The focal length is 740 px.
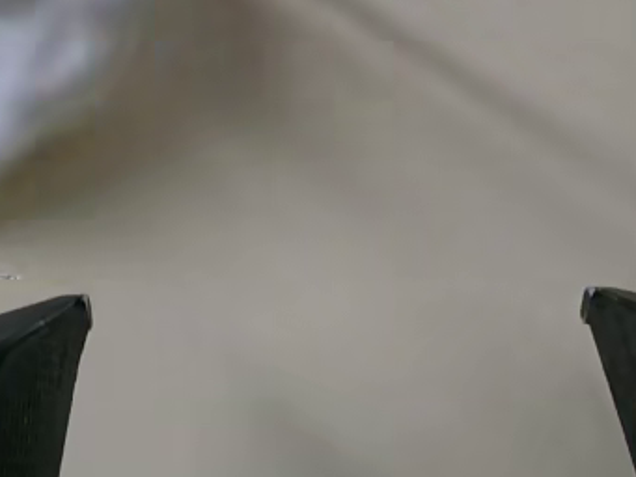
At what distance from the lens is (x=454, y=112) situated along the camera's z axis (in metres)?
0.198

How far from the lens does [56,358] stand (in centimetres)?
8.6

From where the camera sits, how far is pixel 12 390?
7.1 cm

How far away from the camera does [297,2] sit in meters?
0.212

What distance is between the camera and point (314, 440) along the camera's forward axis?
0.134 meters

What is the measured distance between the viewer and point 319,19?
0.210 m

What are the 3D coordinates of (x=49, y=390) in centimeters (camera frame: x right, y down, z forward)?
(-3.1, 1.8, 8.3)

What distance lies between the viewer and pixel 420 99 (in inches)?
7.86

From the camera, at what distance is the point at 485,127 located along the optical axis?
0.196 meters

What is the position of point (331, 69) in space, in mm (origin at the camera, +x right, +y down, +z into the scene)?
(4, -46, 204)

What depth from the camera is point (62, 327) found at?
88 millimetres

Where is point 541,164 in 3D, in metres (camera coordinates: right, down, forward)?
(0.056, -0.019, 0.190)
